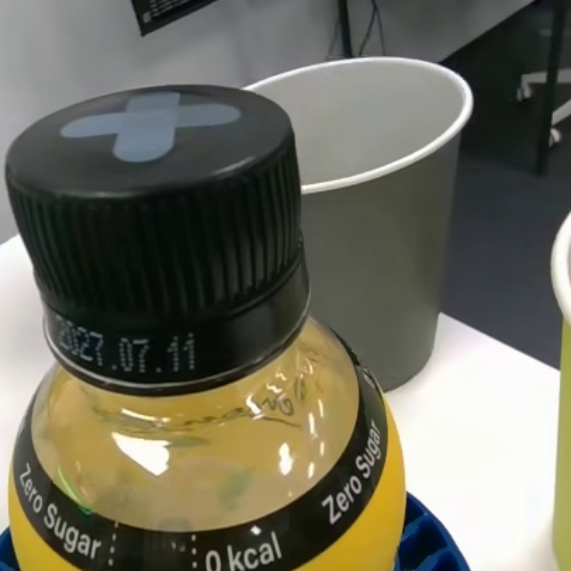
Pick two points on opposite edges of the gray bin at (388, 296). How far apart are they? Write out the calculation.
Real span ~ 25.5 cm
Edge pixels: (352, 60), (432, 347)
Span in pixels = sqrt((432 - 352)**2 + (347 - 60)**2) = 298 px
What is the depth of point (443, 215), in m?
0.387
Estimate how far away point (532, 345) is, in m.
1.362
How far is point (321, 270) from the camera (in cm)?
37.9
